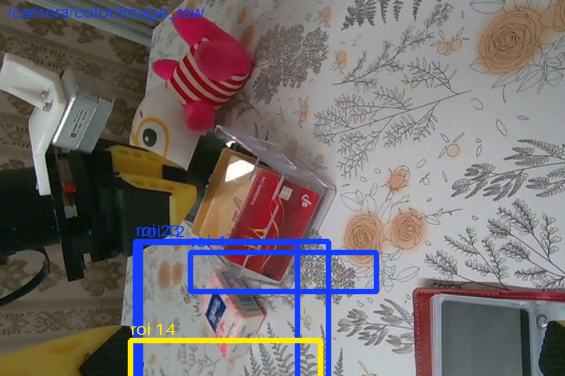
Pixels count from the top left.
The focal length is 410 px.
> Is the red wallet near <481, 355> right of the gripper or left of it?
right
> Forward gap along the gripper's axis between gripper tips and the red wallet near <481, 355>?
0.103 meters
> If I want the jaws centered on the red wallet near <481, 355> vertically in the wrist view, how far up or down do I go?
0.117 meters down
